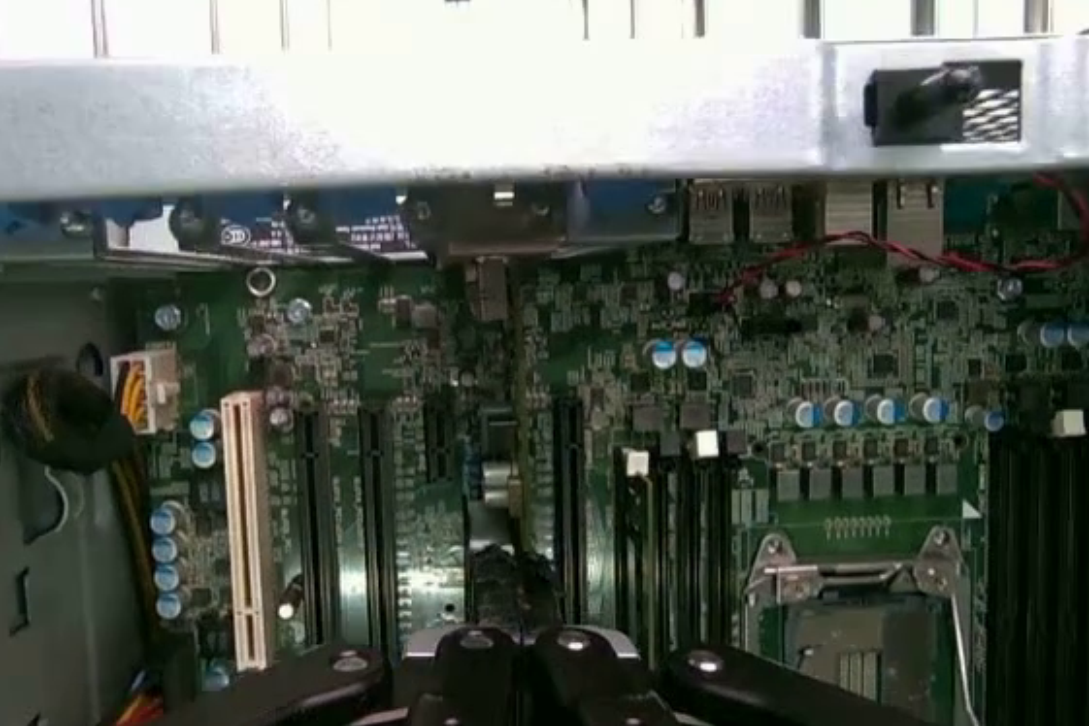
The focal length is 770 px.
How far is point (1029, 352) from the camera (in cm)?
24.7
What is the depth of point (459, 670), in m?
0.099
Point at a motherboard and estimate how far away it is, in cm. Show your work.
Pixel: (726, 431)
Opposite edges: (148, 459), (990, 459)
Apparent size = 990 - 148 = 842 px
Physical size ~ 27.4 cm
Depth = focal length * physical size / apparent size = 770 * 27.4 / 842 = 25.1 cm
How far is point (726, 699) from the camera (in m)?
0.093
